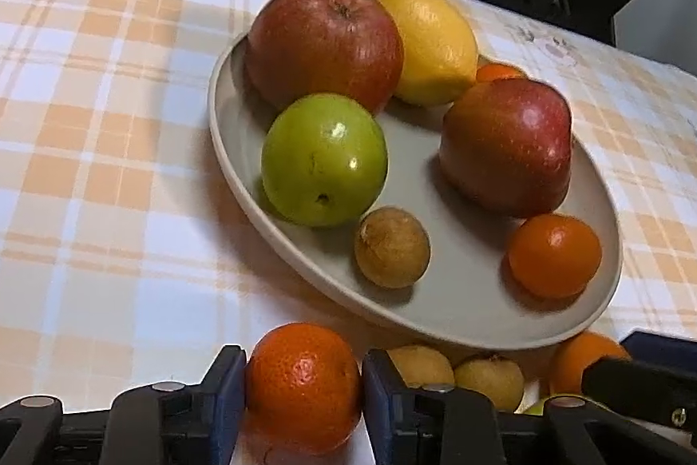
If a printed copy of the photo were rotated by 180 degrees twice, where would the grey plate at (466,300) be, left or right? Right.
If the photo were cut vertically halfway between the small orange at (302,372) and the lemon at (440,48), would the small orange at (302,372) be on the left or right piece? Left.
Would the centre of the photo get closer to the grey plate at (466,300) if the grey plate at (466,300) were nudged slightly leftward? Yes.
If the small orange at (302,372) rolls and bumps the lemon at (440,48), does the lemon at (440,48) get pushed left or right as the camera sees it? Right.
